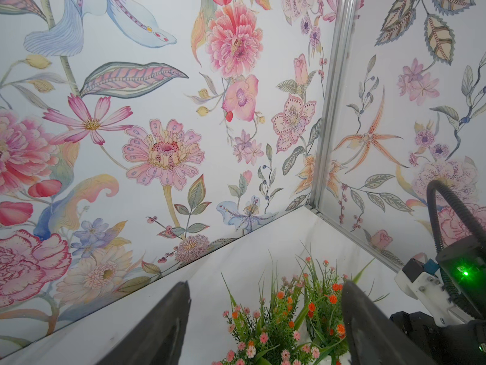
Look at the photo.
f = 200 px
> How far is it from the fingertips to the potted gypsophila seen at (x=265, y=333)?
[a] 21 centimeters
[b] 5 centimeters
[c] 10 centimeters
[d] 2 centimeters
[a] 21 centimeters
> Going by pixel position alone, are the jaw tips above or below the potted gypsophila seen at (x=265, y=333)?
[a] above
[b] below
[a] above
